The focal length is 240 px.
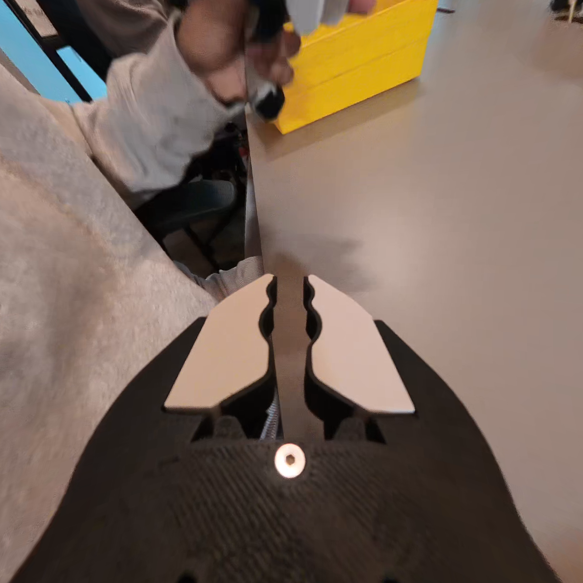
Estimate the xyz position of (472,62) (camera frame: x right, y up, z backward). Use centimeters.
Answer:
(31.3, 39.7, -42.4)

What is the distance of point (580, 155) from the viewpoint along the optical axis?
24.6 centimetres

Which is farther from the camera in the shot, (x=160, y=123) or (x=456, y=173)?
(x=456, y=173)

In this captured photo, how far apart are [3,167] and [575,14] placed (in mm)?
848

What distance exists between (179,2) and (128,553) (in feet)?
1.114

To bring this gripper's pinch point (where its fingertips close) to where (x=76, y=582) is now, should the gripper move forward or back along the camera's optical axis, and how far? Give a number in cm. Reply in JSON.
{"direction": "back", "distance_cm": 10.9}

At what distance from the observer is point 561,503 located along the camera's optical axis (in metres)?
0.121

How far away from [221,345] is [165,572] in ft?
0.172

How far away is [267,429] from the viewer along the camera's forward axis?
17.9 cm

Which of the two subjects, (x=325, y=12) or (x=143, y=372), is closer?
(x=143, y=372)

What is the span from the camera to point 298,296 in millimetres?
232

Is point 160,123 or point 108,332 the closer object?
point 108,332

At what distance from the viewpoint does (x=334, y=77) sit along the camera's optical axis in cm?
39.3

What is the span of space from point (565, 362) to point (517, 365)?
0.026 meters

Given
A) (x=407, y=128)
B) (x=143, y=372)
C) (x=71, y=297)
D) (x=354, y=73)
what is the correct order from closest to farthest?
(x=143, y=372) < (x=71, y=297) < (x=407, y=128) < (x=354, y=73)

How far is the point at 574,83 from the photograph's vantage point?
31.6 cm

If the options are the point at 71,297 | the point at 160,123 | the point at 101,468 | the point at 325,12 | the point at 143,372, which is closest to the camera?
the point at 101,468

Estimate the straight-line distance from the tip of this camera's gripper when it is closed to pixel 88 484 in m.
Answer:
0.114

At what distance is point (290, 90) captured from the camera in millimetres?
386

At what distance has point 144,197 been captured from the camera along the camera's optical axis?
1.094ft

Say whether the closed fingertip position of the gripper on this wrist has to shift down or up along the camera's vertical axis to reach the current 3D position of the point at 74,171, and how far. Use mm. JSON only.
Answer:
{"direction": "up", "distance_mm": 94}

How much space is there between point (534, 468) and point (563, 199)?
23.2cm

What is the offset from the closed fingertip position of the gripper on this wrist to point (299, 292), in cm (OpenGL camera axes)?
(0.8, -0.8, -8.9)

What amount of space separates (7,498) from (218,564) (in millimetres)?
143

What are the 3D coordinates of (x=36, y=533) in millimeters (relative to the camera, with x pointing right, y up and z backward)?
(-114, -109, -110)

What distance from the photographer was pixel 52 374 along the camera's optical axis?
0.483 ft

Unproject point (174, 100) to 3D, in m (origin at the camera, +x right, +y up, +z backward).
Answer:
(-0.113, 0.185, -0.237)
